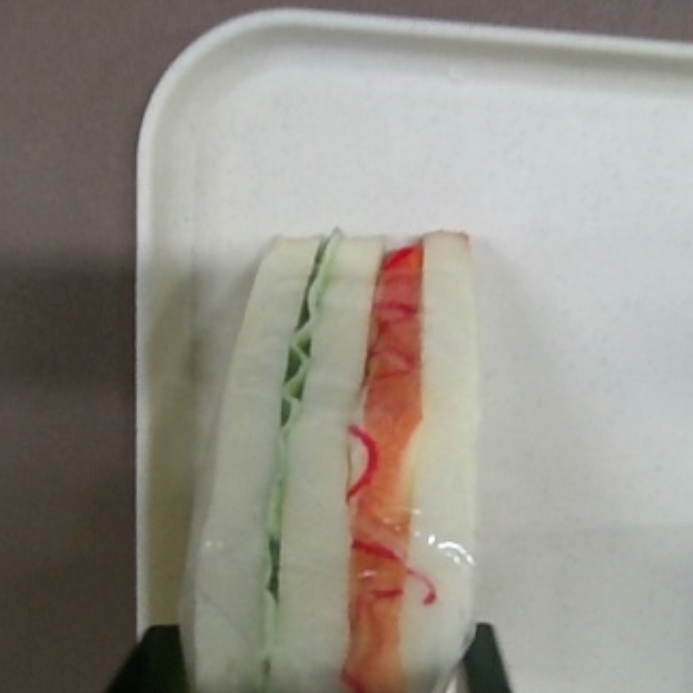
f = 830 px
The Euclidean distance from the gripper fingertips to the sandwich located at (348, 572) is 3cm.
